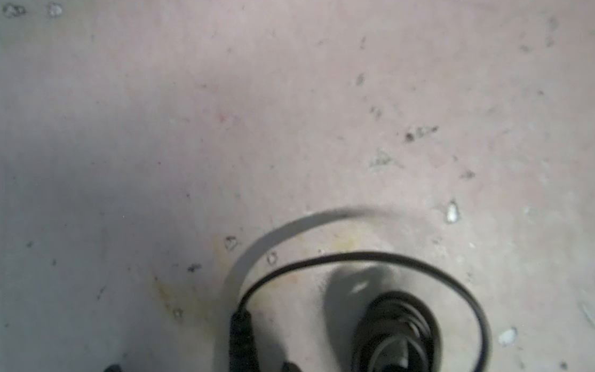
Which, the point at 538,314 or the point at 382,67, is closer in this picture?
the point at 382,67

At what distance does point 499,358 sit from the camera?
112mm

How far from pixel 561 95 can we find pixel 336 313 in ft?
0.22

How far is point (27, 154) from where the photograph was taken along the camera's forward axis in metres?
0.07

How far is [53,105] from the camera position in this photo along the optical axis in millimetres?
71

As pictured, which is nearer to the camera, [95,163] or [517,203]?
[95,163]

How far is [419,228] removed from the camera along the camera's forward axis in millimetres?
98

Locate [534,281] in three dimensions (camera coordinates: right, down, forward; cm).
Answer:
(5.5, 2.1, 10.8)

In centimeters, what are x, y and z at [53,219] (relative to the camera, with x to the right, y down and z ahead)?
(-6.0, 0.8, 7.7)

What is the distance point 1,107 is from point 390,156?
0.09 meters

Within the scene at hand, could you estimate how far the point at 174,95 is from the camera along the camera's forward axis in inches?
3.04

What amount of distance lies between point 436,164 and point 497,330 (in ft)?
0.15

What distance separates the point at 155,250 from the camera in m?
0.09

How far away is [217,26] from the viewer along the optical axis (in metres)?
0.08

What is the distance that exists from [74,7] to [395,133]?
0.253 ft

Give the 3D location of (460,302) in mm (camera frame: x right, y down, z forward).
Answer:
(38, 27, 106)

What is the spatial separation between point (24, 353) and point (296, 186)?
0.08 m

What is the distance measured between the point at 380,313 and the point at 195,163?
0.182 ft

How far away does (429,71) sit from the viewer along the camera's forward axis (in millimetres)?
89

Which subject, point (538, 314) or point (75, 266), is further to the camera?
point (538, 314)

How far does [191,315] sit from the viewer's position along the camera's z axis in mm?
91
